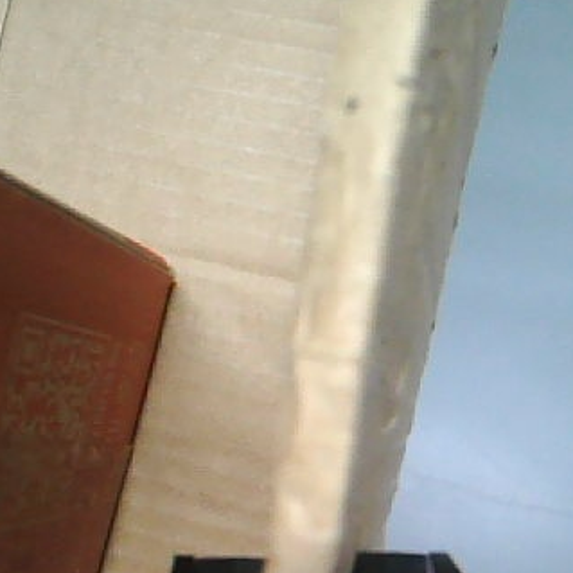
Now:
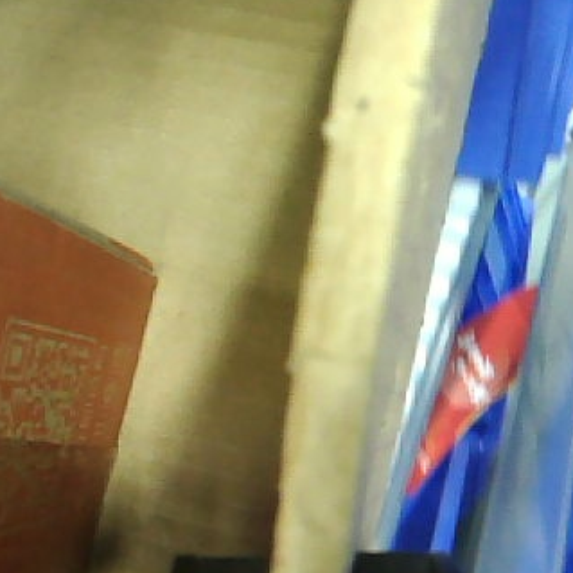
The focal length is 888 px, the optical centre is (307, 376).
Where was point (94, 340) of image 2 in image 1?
[101, 336]
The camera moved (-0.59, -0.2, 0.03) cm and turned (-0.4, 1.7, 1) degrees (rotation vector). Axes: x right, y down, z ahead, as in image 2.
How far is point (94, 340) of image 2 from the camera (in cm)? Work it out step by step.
Match in image 1: (101, 336)
Lens distortion: small
Without the rotation = (101, 336) rotated by (0.4, -1.7, -1) degrees = (72, 333)
Disparity in x = 72 - 94 = -22 px
Pixels from centre = 72 - 307 = -235 px
Depth = (focal length * move right - pixels from centre * move ahead) / disparity = (888 * (-0.59) - (-235) * 0.03) / (-22) = (-523.92 - (-7.05)) / (-22) = -516.87 / (-22) = 23.5 cm
